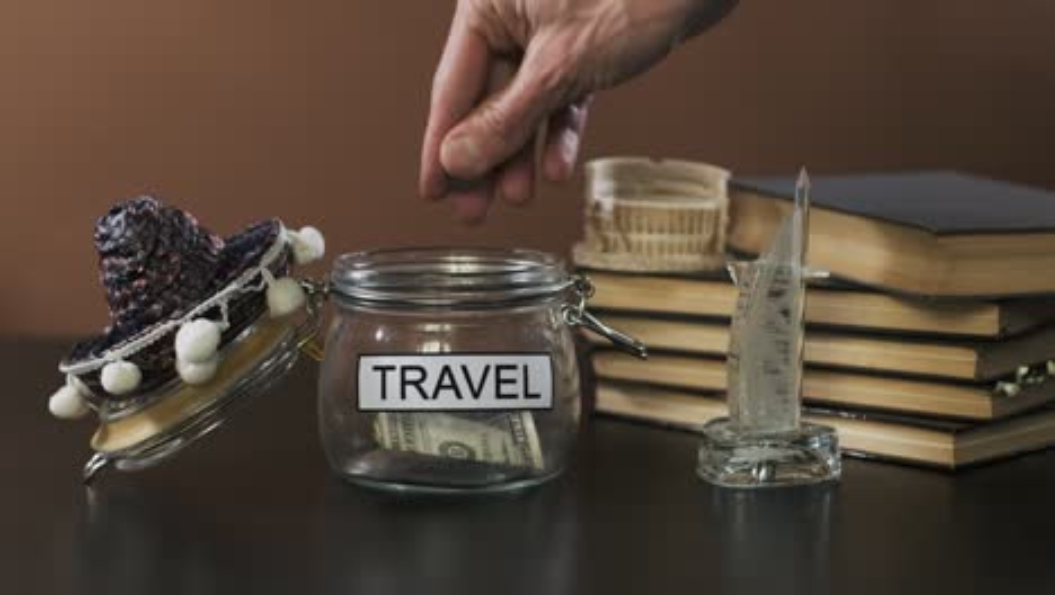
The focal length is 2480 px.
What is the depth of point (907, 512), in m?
1.031
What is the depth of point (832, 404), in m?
1.124
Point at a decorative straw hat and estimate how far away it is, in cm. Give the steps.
Location: (176, 300)
Endpoints: (50, 400), (312, 228)
Apparent span = √((312 - 50)² + (400 - 228)²) = 313 px
Physical span ≈ 13.0 cm
Depth = focal length · physical span / apparent span = 2480 · 13.0 / 313 = 103.0 cm
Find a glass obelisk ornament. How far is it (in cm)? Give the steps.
Location: (769, 373)
Endpoints: (760, 485), (803, 170)
Apparent span = √((803 - 760)² + (485 - 170)²) = 318 px
Physical span ≈ 13.8 cm
Depth = focal length · physical span / apparent span = 2480 · 13.8 / 318 = 107.6 cm
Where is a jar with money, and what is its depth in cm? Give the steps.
Location: (454, 368)
Endpoints: (321, 402), (632, 339)
Apparent span = √((632 - 321)² + (402 - 339)²) = 317 px
Physical span ≈ 13.4 cm
Depth = focal length · physical span / apparent span = 2480 · 13.4 / 317 = 104.8 cm
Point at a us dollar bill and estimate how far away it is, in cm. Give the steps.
Location: (463, 436)
Endpoints: (375, 429), (537, 442)
Apparent span = √((537 - 375)² + (442 - 429)²) = 163 px
Physical span ≈ 6.8 cm
Depth = focal length · physical span / apparent span = 2480 · 6.8 / 163 = 103.5 cm
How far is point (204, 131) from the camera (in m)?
1.456
